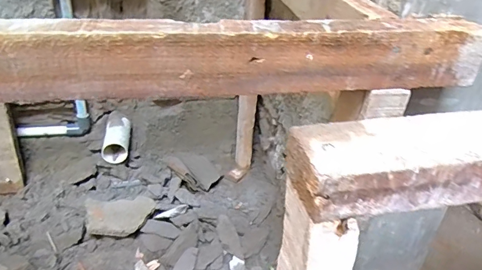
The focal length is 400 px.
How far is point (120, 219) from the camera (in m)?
0.872
